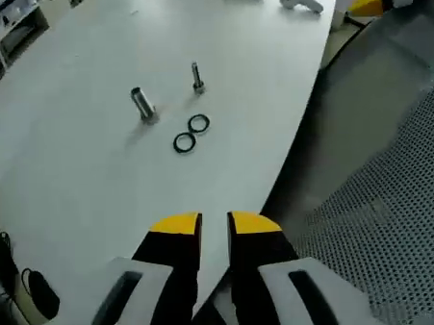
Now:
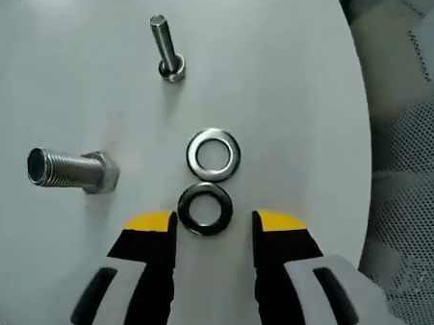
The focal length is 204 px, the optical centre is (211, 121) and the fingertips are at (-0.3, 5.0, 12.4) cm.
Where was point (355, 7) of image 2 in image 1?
[331, 75]
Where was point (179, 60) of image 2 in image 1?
[202, 83]
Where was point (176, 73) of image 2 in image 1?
[199, 88]
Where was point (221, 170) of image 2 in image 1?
[199, 128]
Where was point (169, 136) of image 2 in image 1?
[185, 112]
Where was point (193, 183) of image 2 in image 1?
[185, 130]
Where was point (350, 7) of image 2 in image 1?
[327, 75]
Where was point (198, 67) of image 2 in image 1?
[213, 91]
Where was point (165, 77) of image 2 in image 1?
[195, 89]
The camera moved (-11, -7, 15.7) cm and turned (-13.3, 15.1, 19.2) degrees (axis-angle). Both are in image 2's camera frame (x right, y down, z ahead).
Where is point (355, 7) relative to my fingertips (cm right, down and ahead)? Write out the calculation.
Match in image 1: (331, 75)
Lens distortion: too large to triangulate
Estimated depth ≈ 17.3 cm
Right of the camera ≈ 17.7 cm
Down from the camera ≈ -14.1 cm
From the fingertips = (right, down, depth) - fingertips = (17.7, -14.1, 17.3) - (-0.3, 5.0, 12.4) = (18.0, -19.1, 4.9) cm
Between the fingers? no
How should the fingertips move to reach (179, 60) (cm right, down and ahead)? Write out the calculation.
Match in image 1: (202, 83)
Lens distortion: small
With the camera's turn undone = (202, 83) rotated by (13.3, -15.1, -19.2) degrees = (122, 43)
Disparity in x = 122 - 179 = -57 px
Pixels from centre = 122 - 211 = -89 px
Depth = (focal length × move right - pixels from centre × move ahead) / disparity = (204 × (-11) - (-89) × 15.7) / (-57) = (-2244 - (-1397.3)) / (-57) = -846.7 / (-57) = 14.9 cm
Right of the camera ≈ -2.4 cm
Down from the camera ≈ -4.7 cm
From the fingertips = (right, down, depth) - fingertips = (-2.4, -4.7, 14.9) - (-0.3, 5.0, 12.4) = (-2.1, -9.7, 2.5) cm
Between the fingers? no
